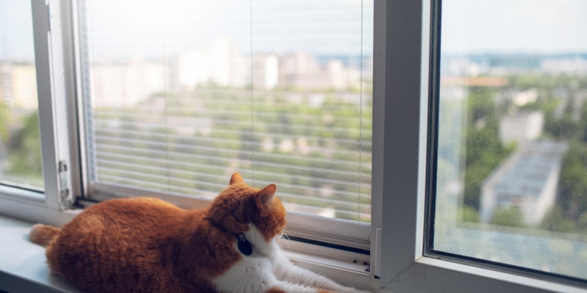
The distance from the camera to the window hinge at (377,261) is 835 mm.
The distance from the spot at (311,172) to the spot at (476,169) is 267 mm.
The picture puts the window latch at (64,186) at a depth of 1152 mm.
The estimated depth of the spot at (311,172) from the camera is 943 mm.
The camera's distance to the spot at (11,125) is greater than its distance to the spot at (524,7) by 542 mm.
